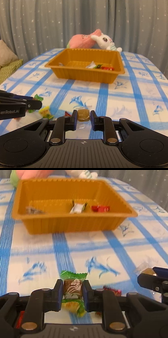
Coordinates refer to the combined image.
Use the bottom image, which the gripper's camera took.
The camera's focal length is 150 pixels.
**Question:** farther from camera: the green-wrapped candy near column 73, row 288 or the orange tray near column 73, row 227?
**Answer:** orange tray

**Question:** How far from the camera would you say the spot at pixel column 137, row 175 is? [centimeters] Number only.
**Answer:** 83.1

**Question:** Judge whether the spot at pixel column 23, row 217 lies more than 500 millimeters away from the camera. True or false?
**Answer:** False

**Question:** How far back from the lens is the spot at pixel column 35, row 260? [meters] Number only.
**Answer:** 0.257

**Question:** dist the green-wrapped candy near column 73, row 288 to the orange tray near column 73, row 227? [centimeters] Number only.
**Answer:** 20.0

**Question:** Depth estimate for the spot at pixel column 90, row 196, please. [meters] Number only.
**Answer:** 0.453

